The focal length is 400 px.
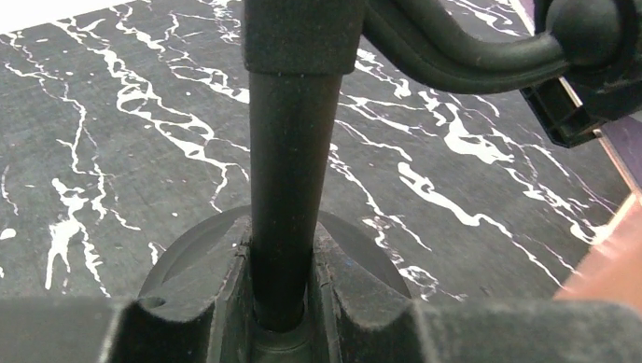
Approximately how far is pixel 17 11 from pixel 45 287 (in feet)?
0.858

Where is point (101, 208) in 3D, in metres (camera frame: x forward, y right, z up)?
(0.191, -0.109, -0.013)

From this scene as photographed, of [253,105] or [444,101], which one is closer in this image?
[253,105]

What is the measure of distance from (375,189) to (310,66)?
163mm

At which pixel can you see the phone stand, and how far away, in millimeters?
[286, 167], 79 millimeters

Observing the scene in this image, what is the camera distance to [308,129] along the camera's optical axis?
0.073m

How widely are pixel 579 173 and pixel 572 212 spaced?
1.41 inches

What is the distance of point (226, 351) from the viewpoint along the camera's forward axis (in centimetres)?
6.2

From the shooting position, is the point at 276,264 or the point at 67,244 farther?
the point at 67,244

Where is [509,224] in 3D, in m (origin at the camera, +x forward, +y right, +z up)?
(0.216, 0.097, -0.022)

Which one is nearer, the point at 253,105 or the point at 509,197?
the point at 253,105

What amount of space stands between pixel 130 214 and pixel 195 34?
0.179 m

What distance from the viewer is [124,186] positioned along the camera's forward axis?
0.664 feet

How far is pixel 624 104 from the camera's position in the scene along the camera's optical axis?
0.093 meters

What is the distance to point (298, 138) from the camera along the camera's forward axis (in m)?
0.074

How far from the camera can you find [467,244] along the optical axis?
20.4 centimetres

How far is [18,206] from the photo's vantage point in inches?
7.30

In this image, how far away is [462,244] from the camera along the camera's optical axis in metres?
0.204
